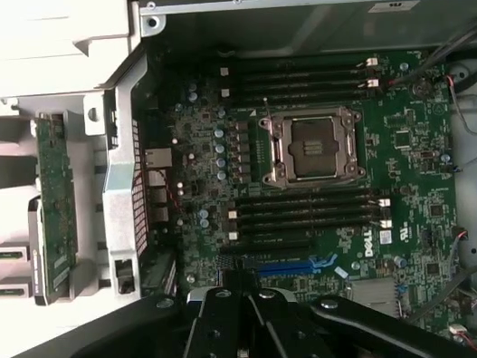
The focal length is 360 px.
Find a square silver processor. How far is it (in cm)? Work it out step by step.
Location: (312, 141)
Edge pixels: (271, 151), (355, 144)
Size in pixels = √((355 - 271)² + (151 - 144)²) = 84 px
Real size ≈ 8.3 cm
Distance = focal length · real size / size in pixels = 360 · 8.3 / 84 = 35.6 cm
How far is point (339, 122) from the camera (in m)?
0.349
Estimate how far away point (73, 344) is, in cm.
7.9
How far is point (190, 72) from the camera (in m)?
0.353
